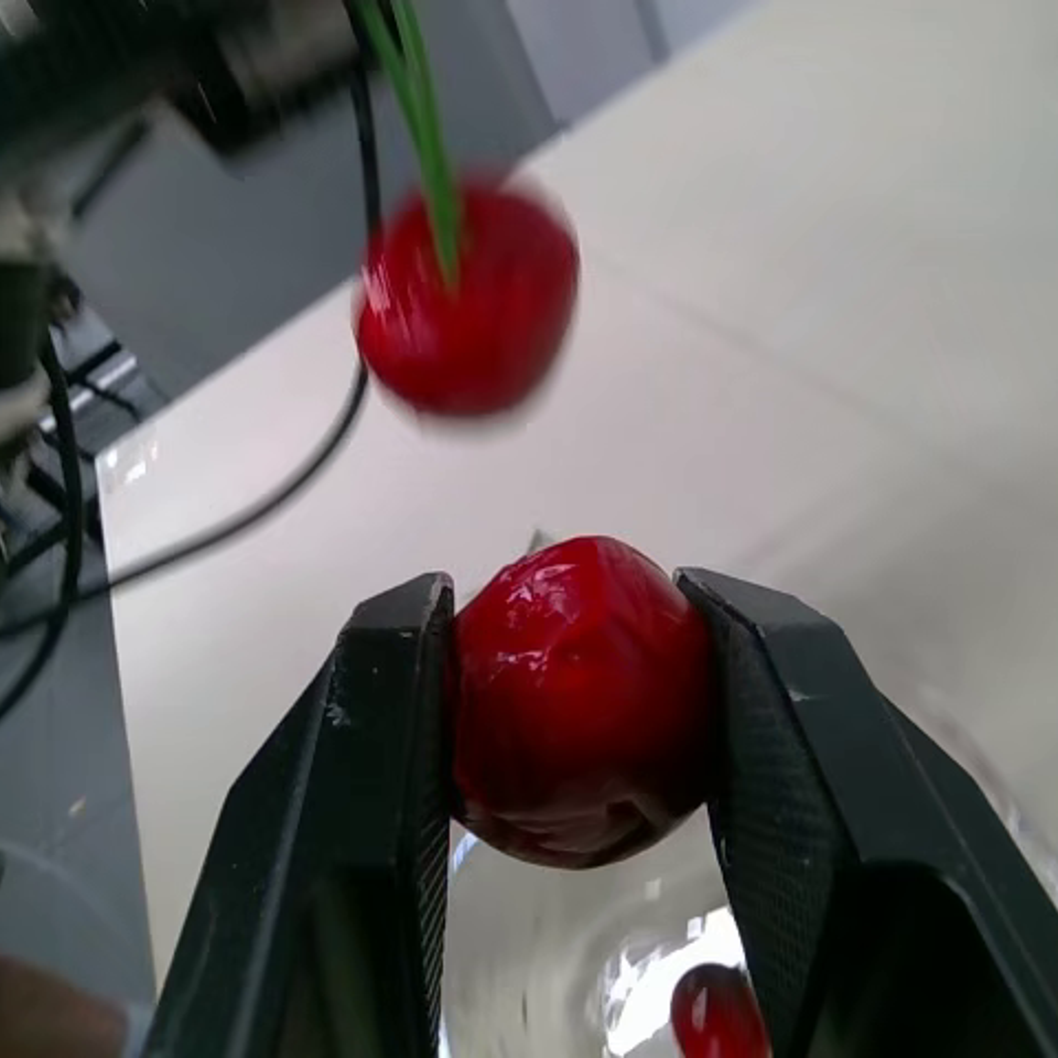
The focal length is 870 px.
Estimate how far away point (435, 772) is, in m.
0.07
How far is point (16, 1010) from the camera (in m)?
0.87
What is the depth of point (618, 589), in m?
0.08
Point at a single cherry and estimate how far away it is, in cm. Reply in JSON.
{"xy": [576, 699], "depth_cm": 7.8}
